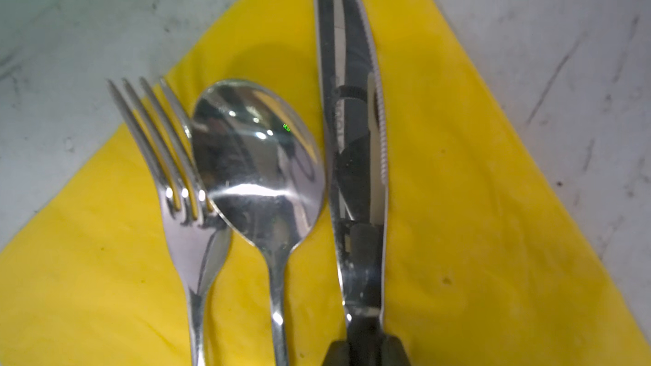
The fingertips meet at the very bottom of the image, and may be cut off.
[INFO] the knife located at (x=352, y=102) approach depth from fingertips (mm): 13
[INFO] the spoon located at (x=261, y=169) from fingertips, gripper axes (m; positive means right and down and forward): [-0.023, -0.056, 0.006]
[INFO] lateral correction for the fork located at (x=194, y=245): left
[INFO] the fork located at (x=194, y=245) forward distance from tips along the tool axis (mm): 16
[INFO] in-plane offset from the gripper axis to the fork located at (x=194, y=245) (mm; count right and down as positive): [-51, -27]
